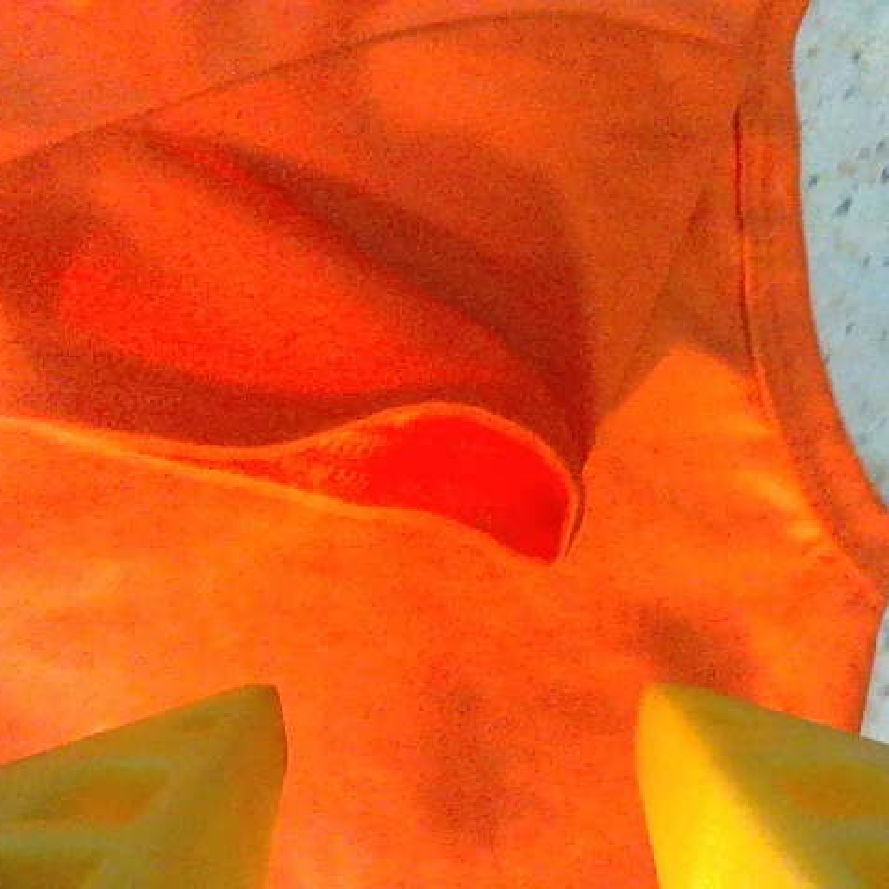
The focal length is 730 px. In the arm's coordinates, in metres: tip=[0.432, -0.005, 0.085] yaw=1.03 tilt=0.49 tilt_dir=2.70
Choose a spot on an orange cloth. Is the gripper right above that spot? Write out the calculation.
Orange cloth: at (419, 286)
Going straight down, the gripper lands at: (474, 618)
Offset right in the picture ≈ -0.010 m
Offset up in the picture ≈ 0.072 m
Picture right, in the arm's axes = (cos(yaw), sin(yaw)) = (cos(1.03), sin(1.03)) = (0.515, 0.857)
Picture up, in the arm's axes = (-sin(yaw), cos(yaw)) = (-0.857, 0.515)
Move = offset right × picture right + offset up × picture up = -0.010 × (0.515, 0.857) + 0.072 × (-0.857, 0.515) = (-0.067, 0.029) m
Goal = tip + move = (0.432, -0.005) + (-0.067, 0.029) = (0.365, 0.024) m
Distance to move = √((-0.067)² + 0.029²) = 0.073 m
Lined up (within 0.02 m)? 0.073 ≥ 0.02, so no
